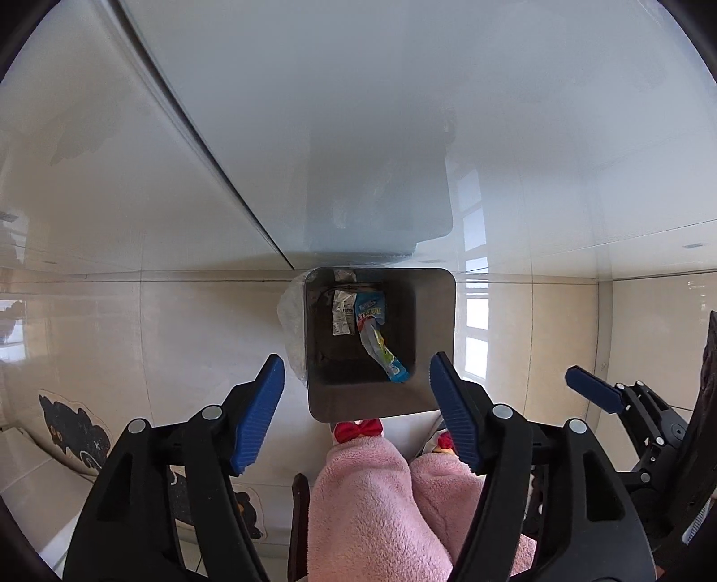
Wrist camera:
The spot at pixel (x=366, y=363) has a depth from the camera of 47 centimeters.
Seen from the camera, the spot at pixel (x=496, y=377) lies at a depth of 72 centimeters.
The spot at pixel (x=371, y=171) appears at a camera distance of 13 centimeters.
